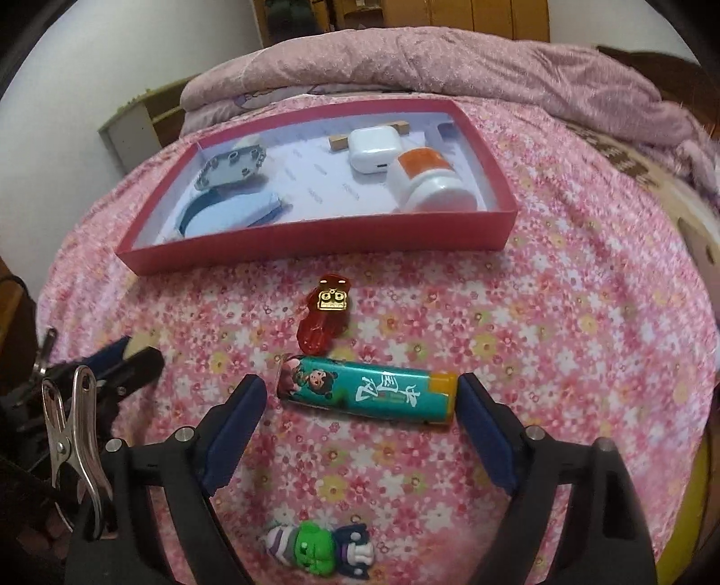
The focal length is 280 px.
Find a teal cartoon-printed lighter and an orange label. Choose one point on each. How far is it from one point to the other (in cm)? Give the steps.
Teal cartoon-printed lighter: at (321, 382), depth ≈ 11.4 cm
Orange label: at (416, 161), depth ≈ 13.3 cm
Gap across the image ≈ 11.9 cm
Depth gap = 13.3 - 11.4 = 1.9 cm
Distance = √(gap across the image² + depth gap²) = √(11.9² + 1.9²) = 12.1 cm
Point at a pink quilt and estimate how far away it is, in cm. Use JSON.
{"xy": [586, 326], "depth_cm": 11.5}
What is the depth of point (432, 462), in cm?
10.1
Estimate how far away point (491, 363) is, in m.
0.118
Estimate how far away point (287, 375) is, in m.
0.117
